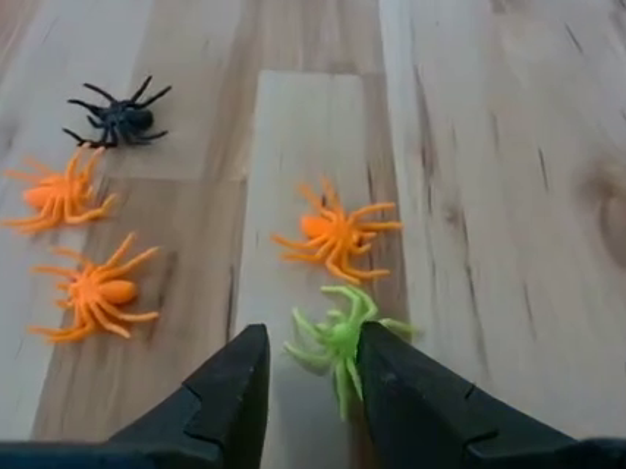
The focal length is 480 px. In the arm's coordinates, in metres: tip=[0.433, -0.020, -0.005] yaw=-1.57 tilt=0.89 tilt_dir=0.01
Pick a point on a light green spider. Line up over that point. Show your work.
Light green spider: at (339, 330)
Spot straight below the gripper: (317, 360)
Error right in the picture ≈ 0.006 m
Error up in the picture ≈ 0.007 m
Picture right, in the arm's axes = (cos(yaw), sin(yaw)) = (cos(-1.57), sin(-1.57)) = (0.001, -1.000)
Picture up, in the arm's axes = (-sin(yaw), cos(yaw)) = (1.000, 0.001)
Move = error right · picture right + error up · picture up = 0.006 · (0.001, -1.000) + 0.007 · (1.000, 0.001) = (0.007, -0.006) m
New position = tip + move = (0.433, -0.020) + (0.007, -0.006) = (0.440, -0.026) m
Distance to move = √(0.007² + (-0.006)²) = 0.009 m
Lined up already (within 0.02 m)? 0.009 < 0.02, so yes
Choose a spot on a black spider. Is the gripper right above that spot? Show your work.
Black spider: at (116, 119)
Spot straight below the gripper: (317, 360)
Error right in the picture ≈ -0.060 m
Error up in the picture ≈ 0.077 m
Picture right, in the arm's axes = (cos(yaw), sin(yaw)) = (cos(-1.57), sin(-1.57)) = (0.001, -1.000)
Picture up, in the arm's axes = (-sin(yaw), cos(yaw)) = (1.000, 0.001)
Move = error right · picture right + error up · picture up = -0.060 · (0.001, -1.000) + 0.077 · (1.000, 0.001) = (0.077, 0.060) m
New position = tip + move = (0.433, -0.020) + (0.077, 0.060) = (0.510, 0.040) m
Distance to move = √(0.077² + 0.060²) = 0.098 m
Lined up (within 0.02 m)? 0.098 ≥ 0.02, so no
